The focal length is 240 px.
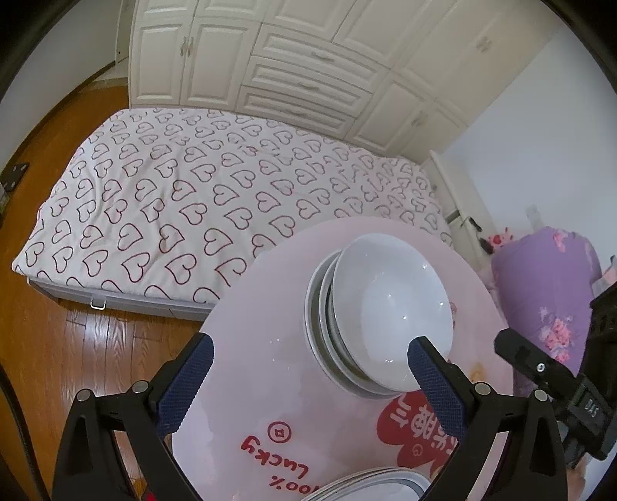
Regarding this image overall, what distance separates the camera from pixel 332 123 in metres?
1.291

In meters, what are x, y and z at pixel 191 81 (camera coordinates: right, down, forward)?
(-0.646, -1.046, 1.020)

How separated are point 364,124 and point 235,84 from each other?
80.5 centimetres

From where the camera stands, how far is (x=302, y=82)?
3.515ft

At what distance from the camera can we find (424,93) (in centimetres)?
101.9

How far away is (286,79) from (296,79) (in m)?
0.053

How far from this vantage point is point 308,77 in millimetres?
1041

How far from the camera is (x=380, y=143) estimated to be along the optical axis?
4.520 ft

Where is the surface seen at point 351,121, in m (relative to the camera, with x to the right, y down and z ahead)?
(0.298, -0.832, 1.265)

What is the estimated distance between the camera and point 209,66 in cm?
95.2

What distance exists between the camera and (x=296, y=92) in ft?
3.691

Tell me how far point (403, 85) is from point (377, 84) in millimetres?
150

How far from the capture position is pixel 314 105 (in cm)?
119.7

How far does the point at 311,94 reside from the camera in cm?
113.1

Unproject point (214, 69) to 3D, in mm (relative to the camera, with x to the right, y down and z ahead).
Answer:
(-487, -1062, 976)
